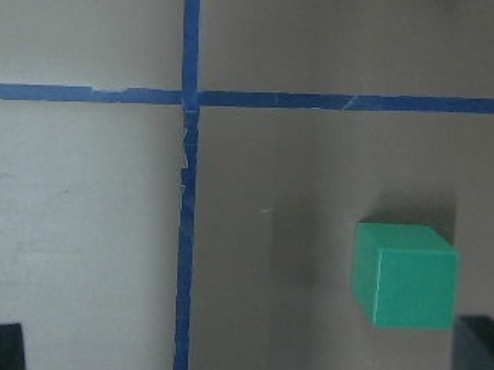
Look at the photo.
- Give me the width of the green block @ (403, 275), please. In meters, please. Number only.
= 0.066
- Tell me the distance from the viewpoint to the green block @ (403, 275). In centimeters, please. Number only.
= 42.0
